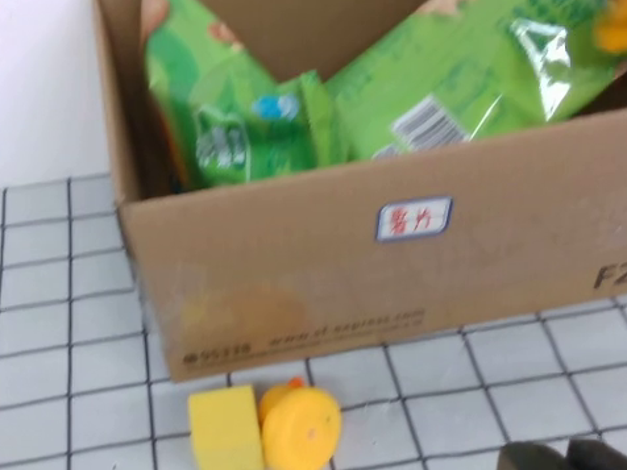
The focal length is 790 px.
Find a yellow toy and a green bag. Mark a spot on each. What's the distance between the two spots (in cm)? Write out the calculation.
Yellow toy: at (294, 436), depth ~ 41.4 cm
Green bag: at (236, 127), depth ~ 39.7 cm
Gap across the image ~ 16.0 cm
Depth gap = 41.4 - 39.7 = 1.7 cm
Distance = sqrt(gap across the image**2 + depth gap**2) = sqrt(16.0**2 + 1.7**2) = 16.1 cm
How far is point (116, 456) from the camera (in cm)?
45.4
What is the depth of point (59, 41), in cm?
53.6
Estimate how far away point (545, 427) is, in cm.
44.3
